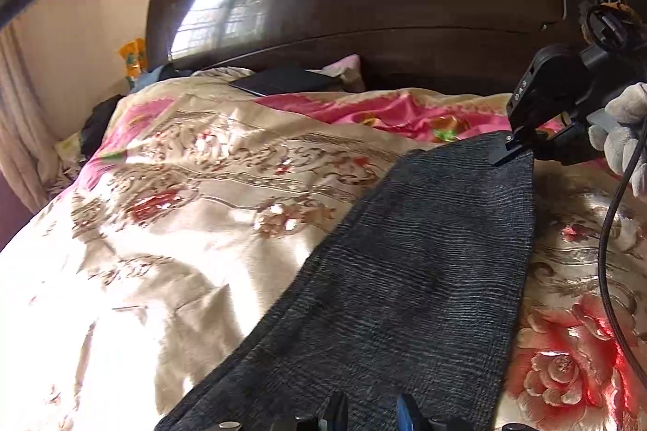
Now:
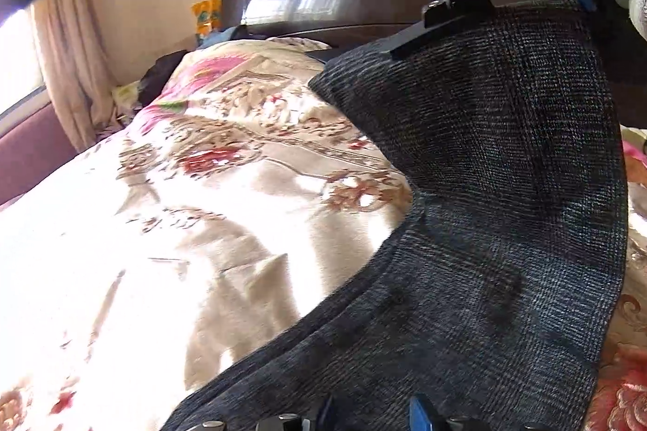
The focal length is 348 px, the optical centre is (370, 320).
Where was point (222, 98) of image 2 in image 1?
[157, 143]
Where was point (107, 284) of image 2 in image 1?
[81, 338]
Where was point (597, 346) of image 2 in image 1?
[509, 319]
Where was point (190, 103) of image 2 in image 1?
[129, 152]
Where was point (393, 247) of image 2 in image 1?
[318, 261]
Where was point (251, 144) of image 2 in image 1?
[189, 183]
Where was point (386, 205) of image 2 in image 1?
[308, 226]
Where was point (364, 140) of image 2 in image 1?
[287, 163]
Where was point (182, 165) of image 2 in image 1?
[130, 215]
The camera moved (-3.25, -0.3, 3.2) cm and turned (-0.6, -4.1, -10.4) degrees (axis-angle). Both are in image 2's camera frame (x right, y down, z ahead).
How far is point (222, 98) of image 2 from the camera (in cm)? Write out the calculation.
Same point in image 1: (157, 143)
Lens distortion: too large to triangulate
Depth by eye ~ 52.9 cm
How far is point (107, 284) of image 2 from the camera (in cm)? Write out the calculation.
Same point in image 1: (81, 338)
Lens distortion: too large to triangulate
Depth by eye ~ 26.4 cm
